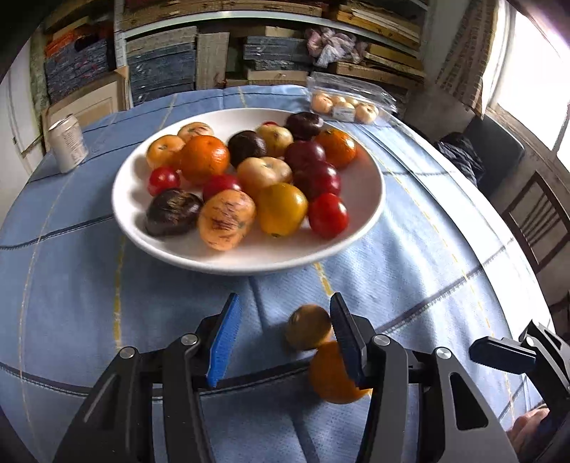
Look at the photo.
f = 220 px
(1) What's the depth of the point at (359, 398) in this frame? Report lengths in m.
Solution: 0.088 metres
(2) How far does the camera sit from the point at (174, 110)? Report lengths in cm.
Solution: 33.9 centimetres
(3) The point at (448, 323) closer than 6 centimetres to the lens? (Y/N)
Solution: N
